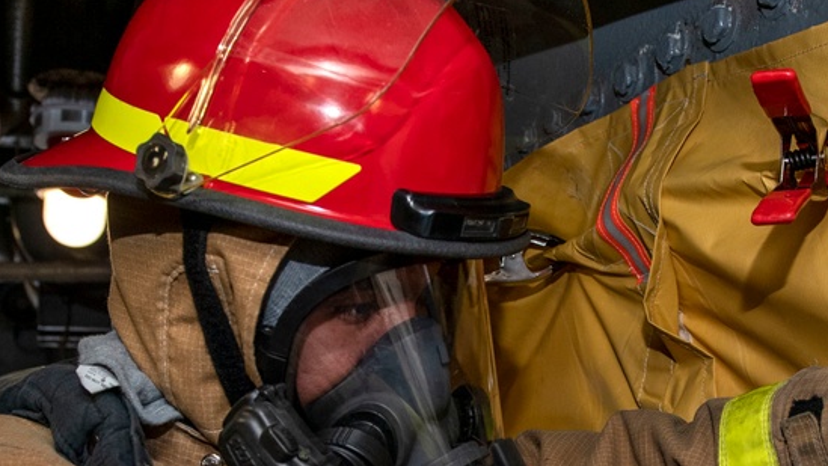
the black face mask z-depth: 96.4 cm
